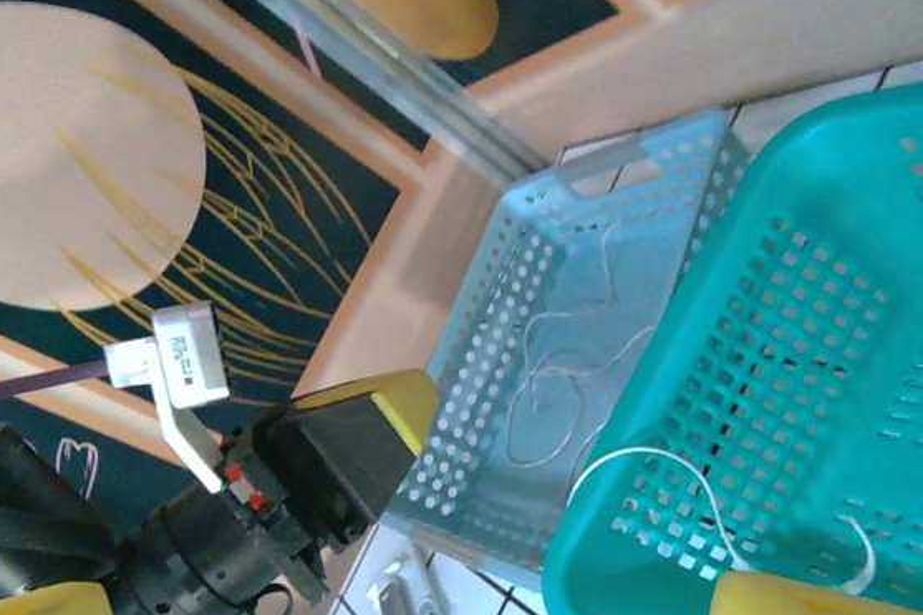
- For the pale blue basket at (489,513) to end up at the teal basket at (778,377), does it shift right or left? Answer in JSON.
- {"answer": "right"}
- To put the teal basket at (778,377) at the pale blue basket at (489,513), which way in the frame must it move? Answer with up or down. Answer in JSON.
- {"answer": "down"}
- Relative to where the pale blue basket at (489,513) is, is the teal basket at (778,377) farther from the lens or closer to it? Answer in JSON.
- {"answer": "closer"}
